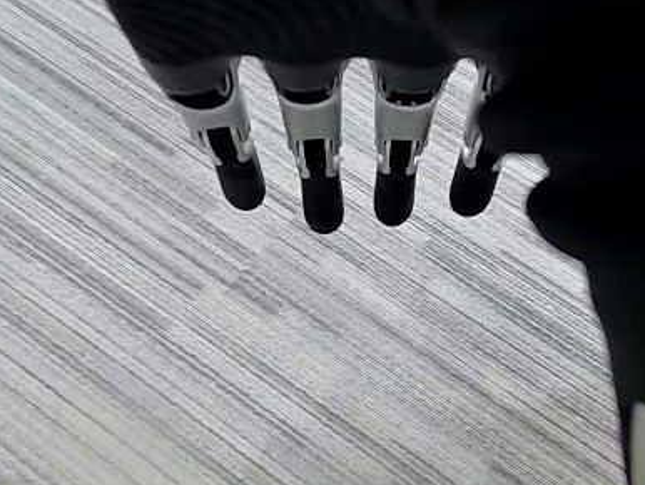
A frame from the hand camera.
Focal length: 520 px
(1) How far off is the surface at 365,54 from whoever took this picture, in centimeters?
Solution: 8.5 cm.
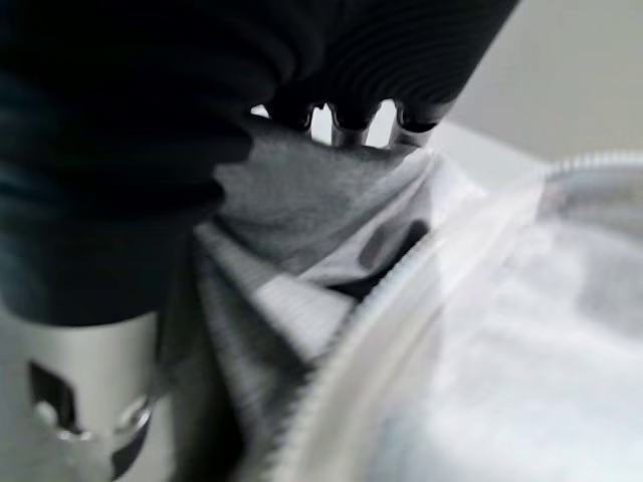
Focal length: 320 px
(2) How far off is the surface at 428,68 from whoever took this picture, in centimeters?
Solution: 8.0 cm.
